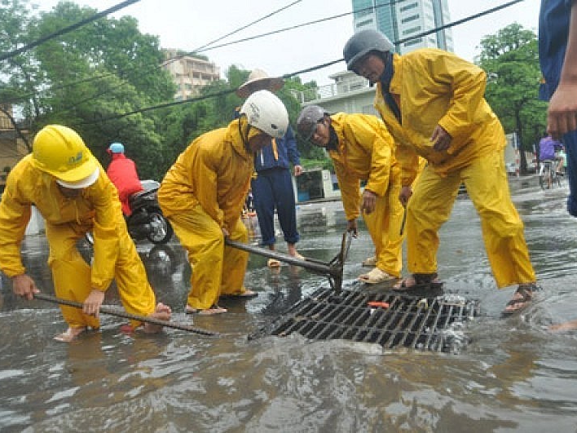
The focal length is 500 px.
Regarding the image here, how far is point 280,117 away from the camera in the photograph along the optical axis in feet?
10.7

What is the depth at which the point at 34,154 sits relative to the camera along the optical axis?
2659mm

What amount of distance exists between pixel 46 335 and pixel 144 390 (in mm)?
1677

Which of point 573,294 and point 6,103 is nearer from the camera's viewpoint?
point 573,294

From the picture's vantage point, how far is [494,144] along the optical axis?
292cm

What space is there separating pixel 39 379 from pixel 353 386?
1.43 m

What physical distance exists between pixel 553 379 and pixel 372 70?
212cm

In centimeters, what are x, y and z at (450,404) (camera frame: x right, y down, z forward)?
(47, 54, 143)

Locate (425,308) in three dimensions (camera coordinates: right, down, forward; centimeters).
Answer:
(80, 54, 292)

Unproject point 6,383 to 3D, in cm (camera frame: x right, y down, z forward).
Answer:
(-124, 74, 218)

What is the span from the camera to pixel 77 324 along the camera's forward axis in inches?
122

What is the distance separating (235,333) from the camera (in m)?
2.68

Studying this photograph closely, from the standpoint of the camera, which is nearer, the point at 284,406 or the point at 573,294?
the point at 284,406

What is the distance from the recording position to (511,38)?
1200 inches

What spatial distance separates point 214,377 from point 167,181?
195 cm

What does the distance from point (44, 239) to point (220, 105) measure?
1995 cm

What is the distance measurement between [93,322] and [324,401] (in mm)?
2085

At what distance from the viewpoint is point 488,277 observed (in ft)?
11.5

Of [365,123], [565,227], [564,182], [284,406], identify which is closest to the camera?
[284,406]

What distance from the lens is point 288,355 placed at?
2010 mm

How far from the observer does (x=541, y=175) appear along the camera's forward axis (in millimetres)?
13455

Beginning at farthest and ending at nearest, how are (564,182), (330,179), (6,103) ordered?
(330,179) → (6,103) → (564,182)

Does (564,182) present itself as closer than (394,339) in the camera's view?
No
